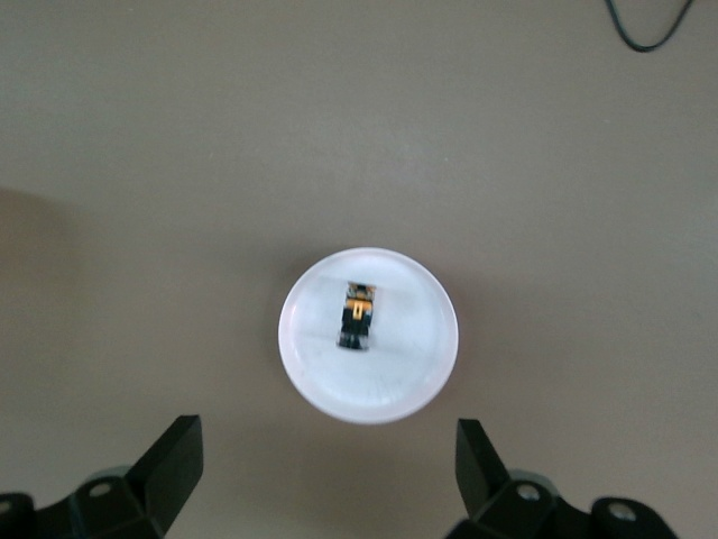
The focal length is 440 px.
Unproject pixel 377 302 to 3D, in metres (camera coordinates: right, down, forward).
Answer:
(0.016, 0.033, 0.455)

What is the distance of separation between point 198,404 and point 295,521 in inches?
6.99

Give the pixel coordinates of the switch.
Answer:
(359,316)

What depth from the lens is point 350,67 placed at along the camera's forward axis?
1.405 feet

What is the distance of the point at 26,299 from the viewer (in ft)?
1.57

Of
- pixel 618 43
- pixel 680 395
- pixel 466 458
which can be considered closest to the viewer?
pixel 466 458

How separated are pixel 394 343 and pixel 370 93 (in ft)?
0.84

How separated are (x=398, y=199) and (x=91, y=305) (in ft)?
1.17

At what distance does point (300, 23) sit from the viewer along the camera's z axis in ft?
1.39

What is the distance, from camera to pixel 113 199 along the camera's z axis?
459 millimetres

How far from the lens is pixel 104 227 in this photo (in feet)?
1.52

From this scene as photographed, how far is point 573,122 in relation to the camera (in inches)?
16.72

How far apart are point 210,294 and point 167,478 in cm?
36.4

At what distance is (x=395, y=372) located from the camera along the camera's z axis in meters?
0.46

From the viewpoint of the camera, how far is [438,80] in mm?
426

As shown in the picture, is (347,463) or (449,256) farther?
(347,463)

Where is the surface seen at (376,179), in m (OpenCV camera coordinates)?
(0.015, -0.094, 0.442)

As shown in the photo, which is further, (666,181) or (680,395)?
(680,395)
